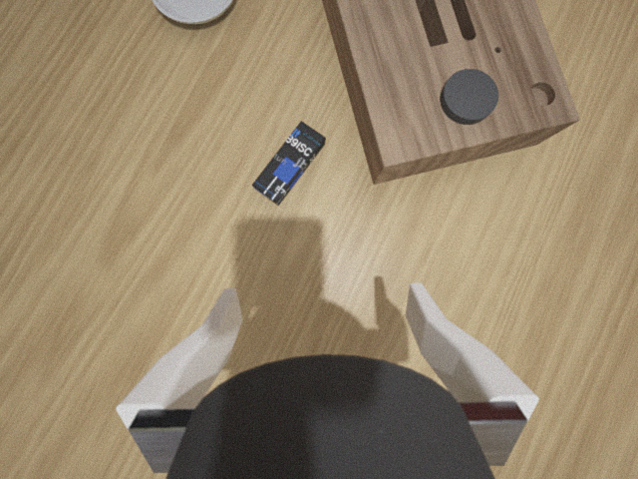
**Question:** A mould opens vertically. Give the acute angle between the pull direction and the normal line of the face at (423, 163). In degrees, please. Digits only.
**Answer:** 90

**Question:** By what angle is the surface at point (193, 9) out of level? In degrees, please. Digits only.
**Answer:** 0

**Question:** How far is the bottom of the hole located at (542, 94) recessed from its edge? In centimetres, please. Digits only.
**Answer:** 0.6

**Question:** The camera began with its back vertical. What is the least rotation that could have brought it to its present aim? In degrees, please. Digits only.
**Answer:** 84

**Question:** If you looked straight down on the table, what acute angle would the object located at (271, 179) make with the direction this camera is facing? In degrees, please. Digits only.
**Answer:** 38

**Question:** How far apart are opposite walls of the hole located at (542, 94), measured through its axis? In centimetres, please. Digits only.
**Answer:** 1.8

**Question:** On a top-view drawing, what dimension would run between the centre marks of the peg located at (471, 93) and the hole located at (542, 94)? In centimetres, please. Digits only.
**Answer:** 5.3

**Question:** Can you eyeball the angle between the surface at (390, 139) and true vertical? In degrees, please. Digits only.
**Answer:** 90

